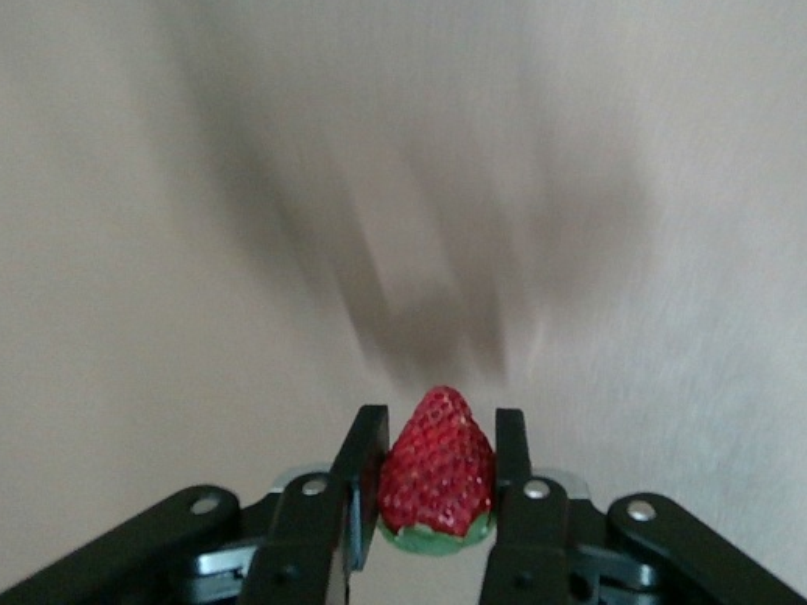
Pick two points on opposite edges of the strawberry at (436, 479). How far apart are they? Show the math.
Real size ≈ 3.8 cm
Edges: (432, 554), (442, 388)
Apparent size = √((442 - 432)² + (554 - 388)²) = 166 px
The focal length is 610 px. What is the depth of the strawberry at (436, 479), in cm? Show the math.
Depth = focal length · real size / apparent size = 610 · 3.8 / 166 = 14.0 cm
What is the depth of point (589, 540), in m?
0.109
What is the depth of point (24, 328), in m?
0.198
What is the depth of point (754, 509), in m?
0.182
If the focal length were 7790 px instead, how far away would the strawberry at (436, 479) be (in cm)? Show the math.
Depth = focal length · real size / apparent size = 7790 · 3.8 / 166 = 178.3 cm
